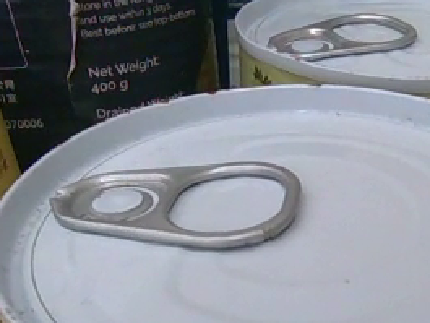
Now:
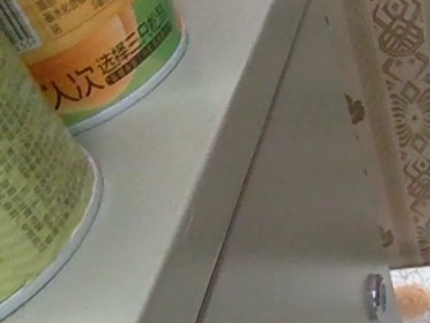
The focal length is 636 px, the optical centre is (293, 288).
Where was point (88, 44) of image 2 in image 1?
out of view
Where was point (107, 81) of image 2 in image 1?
out of view
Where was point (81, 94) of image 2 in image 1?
out of view
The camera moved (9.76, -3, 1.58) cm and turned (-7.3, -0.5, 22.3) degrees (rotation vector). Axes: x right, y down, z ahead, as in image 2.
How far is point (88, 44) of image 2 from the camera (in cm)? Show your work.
In image 1: out of view, so can't triangulate
Estimated depth ~ 16.5 cm
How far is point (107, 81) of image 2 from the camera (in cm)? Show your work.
In image 1: out of view, so can't triangulate
Estimated depth ~ 17.3 cm
